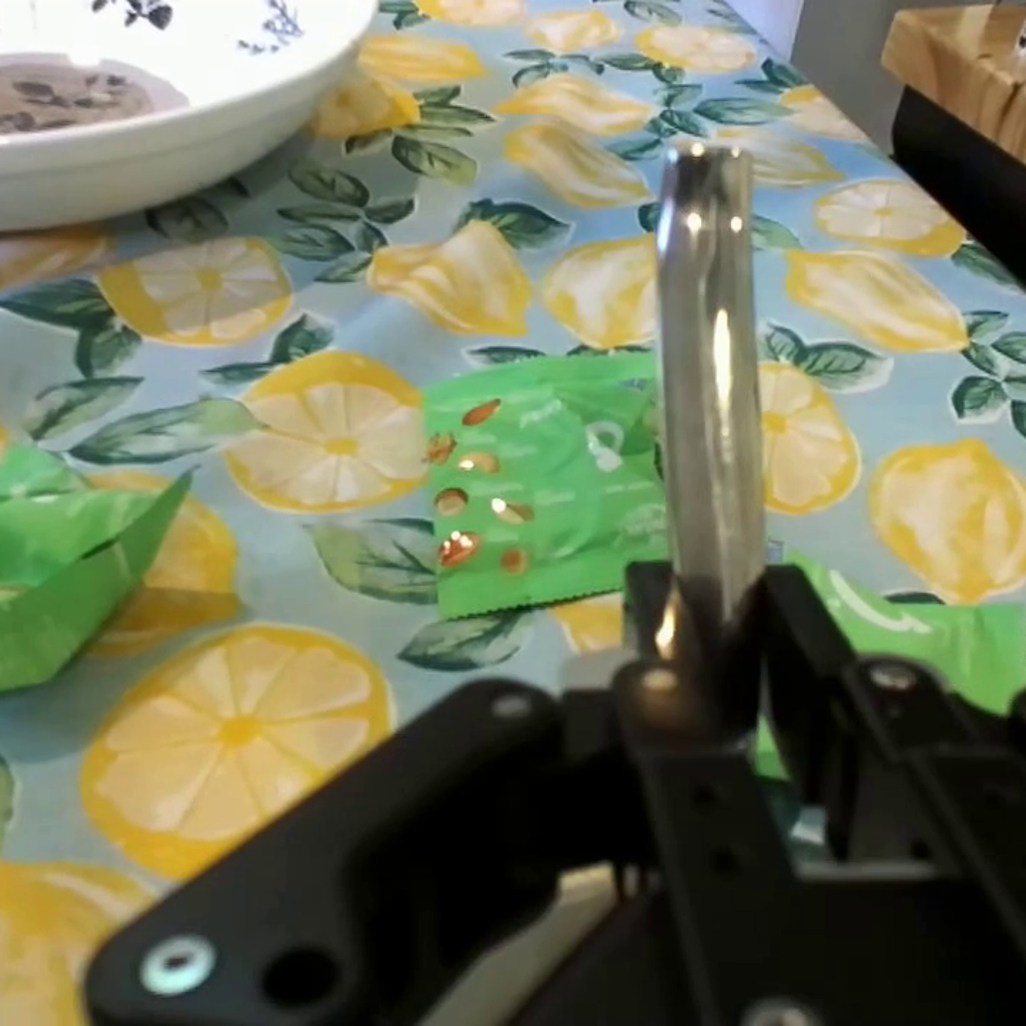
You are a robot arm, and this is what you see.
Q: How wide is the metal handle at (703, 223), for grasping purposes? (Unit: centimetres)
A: roughly 1.5 centimetres
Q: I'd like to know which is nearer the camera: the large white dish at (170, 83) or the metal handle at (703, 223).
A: The metal handle is in front.
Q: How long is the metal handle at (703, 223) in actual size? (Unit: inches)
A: Roughly 3.2 inches.
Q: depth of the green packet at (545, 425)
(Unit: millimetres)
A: I'd estimate 345 millimetres.
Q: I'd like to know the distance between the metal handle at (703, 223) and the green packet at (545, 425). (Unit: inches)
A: They're about 7.4 inches apart.
